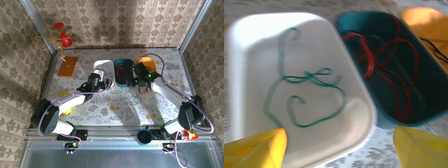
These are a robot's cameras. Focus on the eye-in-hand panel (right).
Operator: Under 5.1 inches from my fingertips to the white rectangular tray at (245,70)? Answer yes or no.
Robot: no
Operator: What is the two-direction offset between the gripper axis and the orange tray at (420,21)? Give it in inches. Use a full sentence.
Robot: In its own frame, the gripper should go toward the orange tray at (420,21) by 8.7 inches to the right and 2.6 inches up.
Operator: Distance from the jaw tips to the teal rectangular tray at (434,105) along the approach axis? Give it in inches. Use a full sentence.
Robot: Only counting the approach direction, the teal rectangular tray at (434,105) is forward of the fingertip plane by 5.5 inches.
Operator: Is it a move to the right to line the TCP up with the teal rectangular tray at (434,105)? Answer yes or no.
Robot: yes
Operator: Quick check: fingertips to the orange tray at (420,21), along the approach axis, how far? Give it in inches. Use a full sentence.
Robot: For the fingertips to be even with the orange tray at (420,21), the arm must advance 13.2 inches.
